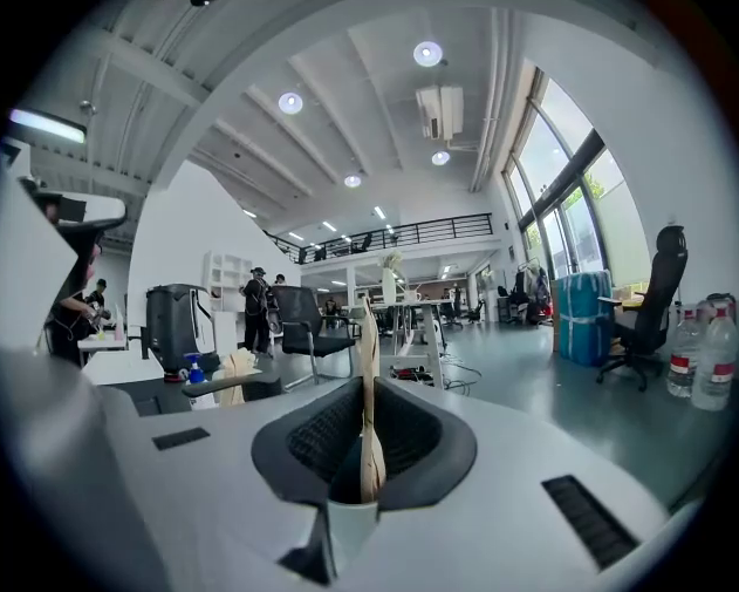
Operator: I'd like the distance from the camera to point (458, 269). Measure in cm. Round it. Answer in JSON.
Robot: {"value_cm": 639}
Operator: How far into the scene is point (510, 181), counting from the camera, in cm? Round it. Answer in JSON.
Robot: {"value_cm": 359}
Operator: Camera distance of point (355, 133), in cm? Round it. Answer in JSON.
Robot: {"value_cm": 395}
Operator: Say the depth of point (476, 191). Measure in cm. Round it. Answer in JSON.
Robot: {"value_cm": 476}
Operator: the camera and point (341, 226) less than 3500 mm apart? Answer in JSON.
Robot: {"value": false}
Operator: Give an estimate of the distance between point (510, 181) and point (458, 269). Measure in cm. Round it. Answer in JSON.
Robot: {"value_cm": 354}
